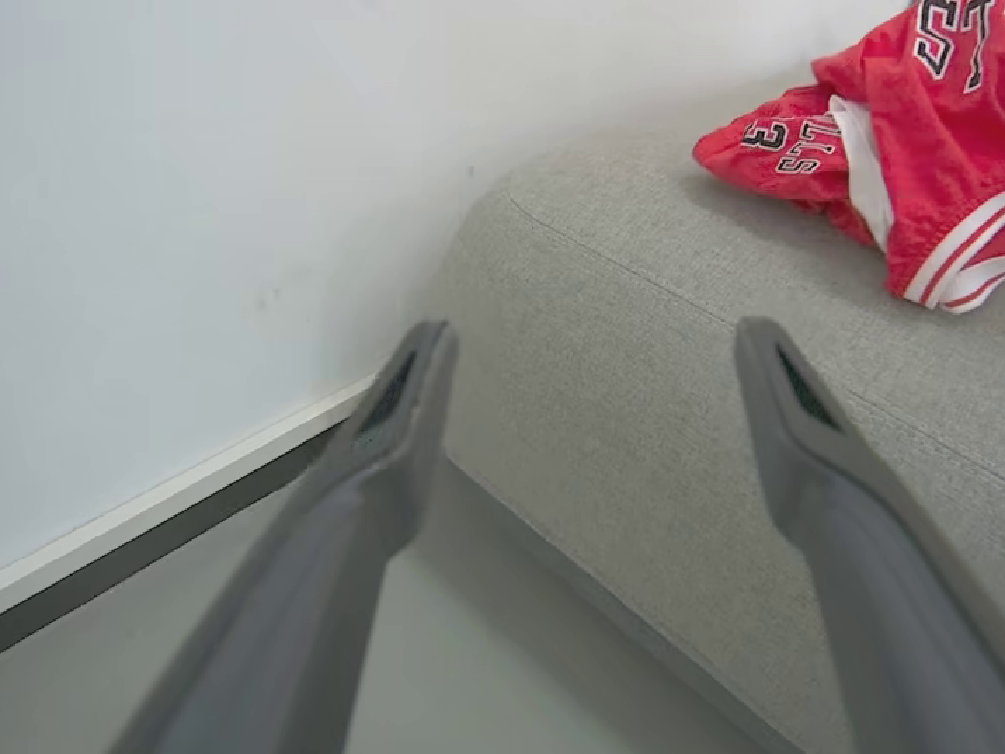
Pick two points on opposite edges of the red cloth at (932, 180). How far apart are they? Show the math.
Actual size ≈ 15.5 cm
Edge pixels: (845, 51), (1000, 280)
Size in the image = √((1000 - 845)² + (280 - 51)²) = 277 px
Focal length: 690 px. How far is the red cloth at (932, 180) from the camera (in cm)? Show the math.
Distance = focal length × actual size / size in the image = 690 × 15.5 / 277 = 38.6 cm
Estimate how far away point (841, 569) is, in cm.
7.2
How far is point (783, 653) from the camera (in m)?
0.389
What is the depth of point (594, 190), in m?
0.465
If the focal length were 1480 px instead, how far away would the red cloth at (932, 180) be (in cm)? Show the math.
Distance = focal length × actual size / size in the image = 1480 × 15.5 / 277 = 82.8 cm
